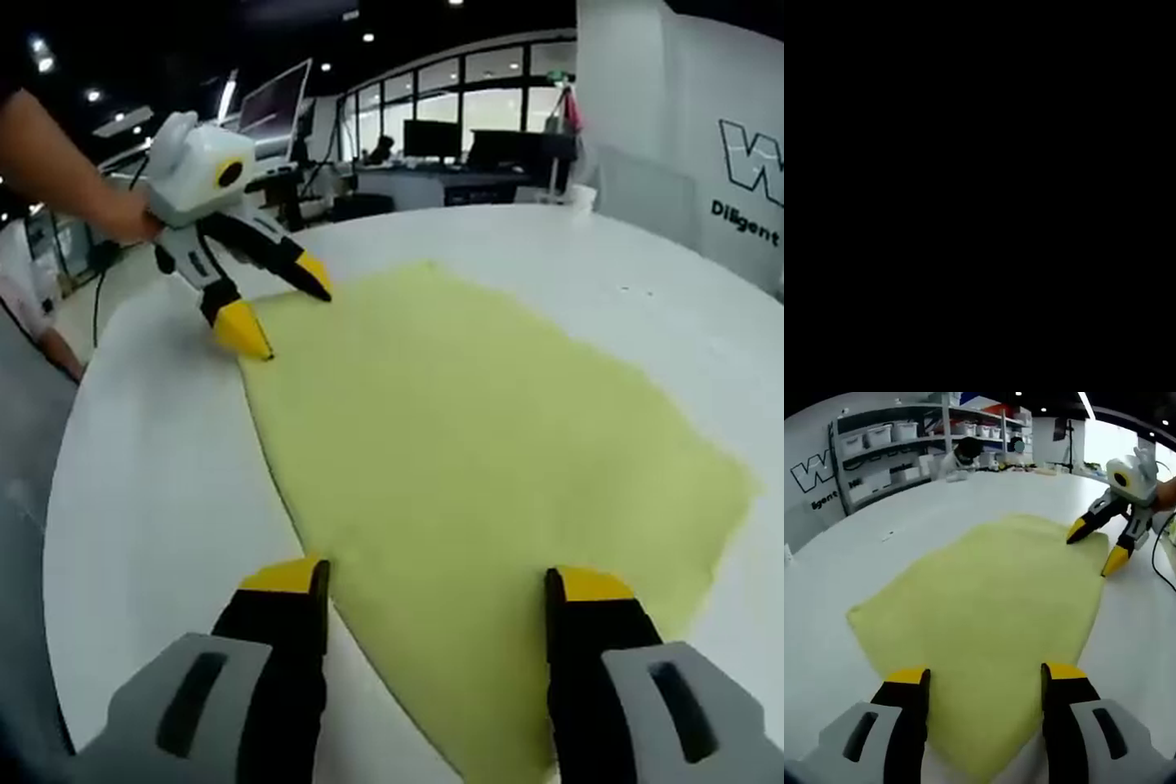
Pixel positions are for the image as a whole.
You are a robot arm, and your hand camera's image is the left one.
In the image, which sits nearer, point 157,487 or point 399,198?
point 157,487

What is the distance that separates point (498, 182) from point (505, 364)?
89.78 inches

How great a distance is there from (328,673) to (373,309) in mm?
251

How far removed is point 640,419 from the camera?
163 millimetres

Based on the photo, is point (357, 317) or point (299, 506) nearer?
point (299, 506)

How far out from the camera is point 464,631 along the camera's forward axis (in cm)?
9.9

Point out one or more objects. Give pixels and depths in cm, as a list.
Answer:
- garment [494, 439]: 16.4 cm

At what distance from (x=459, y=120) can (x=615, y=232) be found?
4138 millimetres

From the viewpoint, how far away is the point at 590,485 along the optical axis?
13.5 centimetres

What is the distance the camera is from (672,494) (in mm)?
122

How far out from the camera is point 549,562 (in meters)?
0.112

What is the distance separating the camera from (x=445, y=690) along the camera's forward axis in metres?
0.082

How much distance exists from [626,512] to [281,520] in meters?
0.154

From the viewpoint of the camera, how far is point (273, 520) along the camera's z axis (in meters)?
0.141

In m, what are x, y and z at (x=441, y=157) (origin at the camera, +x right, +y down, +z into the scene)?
(0.361, -2.006, 2.440)

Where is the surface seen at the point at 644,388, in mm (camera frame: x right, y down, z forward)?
(166, -5, 186)

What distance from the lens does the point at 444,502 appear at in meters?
0.142

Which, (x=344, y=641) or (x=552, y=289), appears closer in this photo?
(x=344, y=641)
